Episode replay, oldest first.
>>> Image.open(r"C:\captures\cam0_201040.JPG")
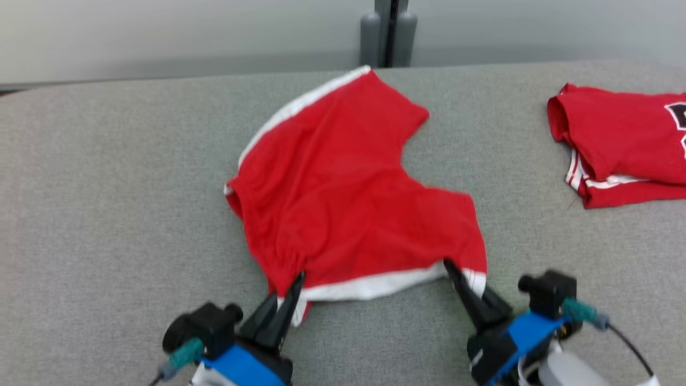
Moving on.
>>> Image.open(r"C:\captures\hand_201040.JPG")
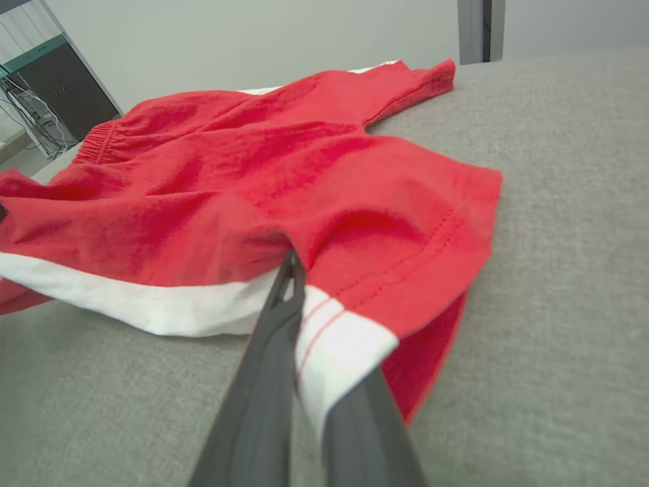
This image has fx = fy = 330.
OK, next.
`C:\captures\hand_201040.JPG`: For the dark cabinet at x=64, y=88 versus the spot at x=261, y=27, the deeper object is the dark cabinet at x=64, y=88.
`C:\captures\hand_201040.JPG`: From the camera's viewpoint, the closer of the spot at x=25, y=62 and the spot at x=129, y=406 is the spot at x=129, y=406.
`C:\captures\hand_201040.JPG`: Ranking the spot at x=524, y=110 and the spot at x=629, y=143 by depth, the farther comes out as the spot at x=524, y=110.
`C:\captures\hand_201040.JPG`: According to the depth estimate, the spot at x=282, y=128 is 21.8 cm from the camera.
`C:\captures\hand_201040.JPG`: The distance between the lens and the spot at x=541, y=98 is 21.3 cm.
